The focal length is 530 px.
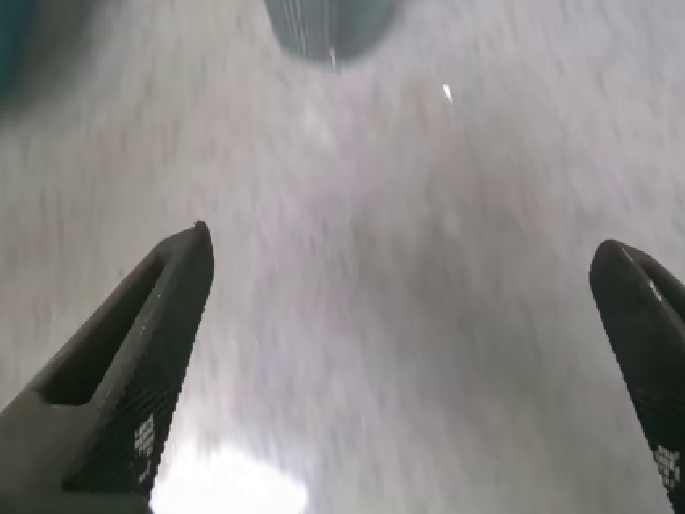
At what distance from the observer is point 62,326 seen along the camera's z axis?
0.286m

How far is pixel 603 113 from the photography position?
31.6 centimetres

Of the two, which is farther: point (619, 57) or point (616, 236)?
point (619, 57)

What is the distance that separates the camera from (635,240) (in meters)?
0.302

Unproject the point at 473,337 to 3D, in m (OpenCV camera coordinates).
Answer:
(0.073, 0.045, 0.290)

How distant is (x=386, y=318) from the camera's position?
0.291 metres

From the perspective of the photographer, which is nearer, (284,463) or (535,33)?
(284,463)

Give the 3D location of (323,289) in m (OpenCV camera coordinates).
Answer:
(-0.011, 0.018, 0.294)

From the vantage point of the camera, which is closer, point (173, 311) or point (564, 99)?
point (173, 311)

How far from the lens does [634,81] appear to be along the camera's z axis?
1.053 ft

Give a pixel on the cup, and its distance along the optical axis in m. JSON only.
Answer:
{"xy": [327, 12], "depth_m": 0.269}

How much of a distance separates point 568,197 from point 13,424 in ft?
0.985

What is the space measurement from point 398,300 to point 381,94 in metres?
0.124

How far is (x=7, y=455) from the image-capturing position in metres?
0.068

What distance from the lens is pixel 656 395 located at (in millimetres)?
93

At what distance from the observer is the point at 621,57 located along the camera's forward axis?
1.061 ft

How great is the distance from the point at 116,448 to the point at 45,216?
0.861 ft

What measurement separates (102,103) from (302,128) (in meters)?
0.117
